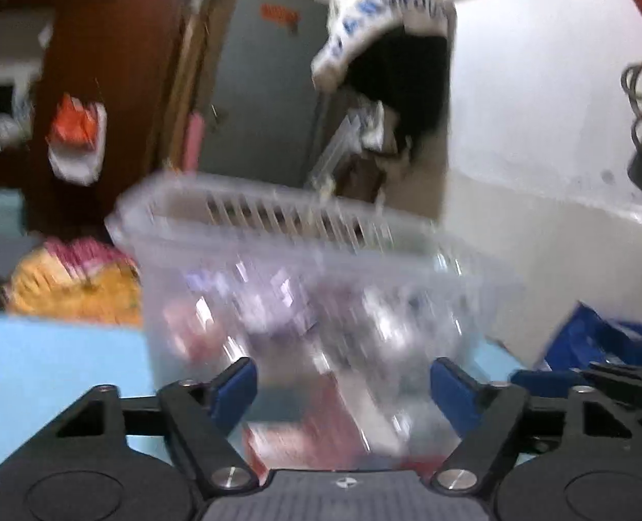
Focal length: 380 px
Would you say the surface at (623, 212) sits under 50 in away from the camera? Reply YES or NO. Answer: YES
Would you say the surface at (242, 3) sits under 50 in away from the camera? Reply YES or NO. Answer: NO
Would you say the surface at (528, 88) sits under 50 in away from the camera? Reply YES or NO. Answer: YES
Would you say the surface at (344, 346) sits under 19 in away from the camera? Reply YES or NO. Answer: YES
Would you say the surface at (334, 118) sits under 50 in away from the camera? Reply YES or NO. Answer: NO
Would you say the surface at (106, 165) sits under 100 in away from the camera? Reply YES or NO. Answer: YES
